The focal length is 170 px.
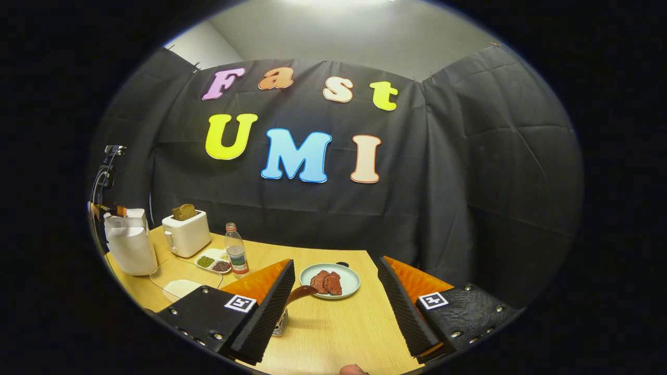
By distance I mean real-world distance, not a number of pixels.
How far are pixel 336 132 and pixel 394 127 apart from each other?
360mm

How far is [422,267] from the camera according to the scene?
0.67 m

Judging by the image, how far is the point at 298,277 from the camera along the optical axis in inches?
19.61

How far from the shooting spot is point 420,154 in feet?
2.98

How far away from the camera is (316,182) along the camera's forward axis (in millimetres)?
871

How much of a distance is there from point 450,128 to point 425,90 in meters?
0.50

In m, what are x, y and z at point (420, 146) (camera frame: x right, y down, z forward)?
(0.529, -0.312, 0.912)

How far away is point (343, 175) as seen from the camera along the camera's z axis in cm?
88.3

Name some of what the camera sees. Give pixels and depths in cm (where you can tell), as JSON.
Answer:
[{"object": "metal chopstick holder", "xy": [282, 325]}, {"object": "wooden table", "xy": [339, 333]}, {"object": "white toaster", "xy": [186, 232]}, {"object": "cooker", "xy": [128, 245]}, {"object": "wooden spoon", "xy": [300, 294], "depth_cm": 23.2}]

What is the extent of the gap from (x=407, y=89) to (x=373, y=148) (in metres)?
0.64

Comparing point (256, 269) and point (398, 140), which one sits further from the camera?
point (398, 140)

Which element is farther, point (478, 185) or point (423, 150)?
point (423, 150)

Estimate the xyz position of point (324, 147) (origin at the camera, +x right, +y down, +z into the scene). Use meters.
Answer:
(-0.056, -0.263, 0.871)

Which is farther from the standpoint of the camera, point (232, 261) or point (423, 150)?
point (423, 150)

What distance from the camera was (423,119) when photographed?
3.002 ft

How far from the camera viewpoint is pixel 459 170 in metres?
0.66

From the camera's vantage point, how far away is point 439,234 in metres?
0.68

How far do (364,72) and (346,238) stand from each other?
1.25m
